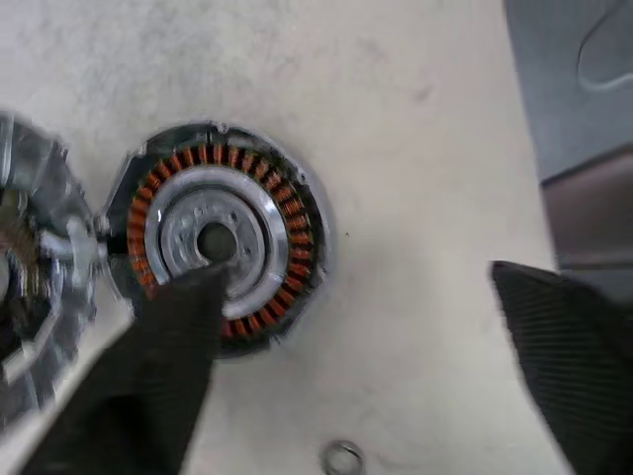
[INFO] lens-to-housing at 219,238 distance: 157 mm
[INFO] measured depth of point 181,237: 156 mm
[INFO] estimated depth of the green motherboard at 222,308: green motherboard not found
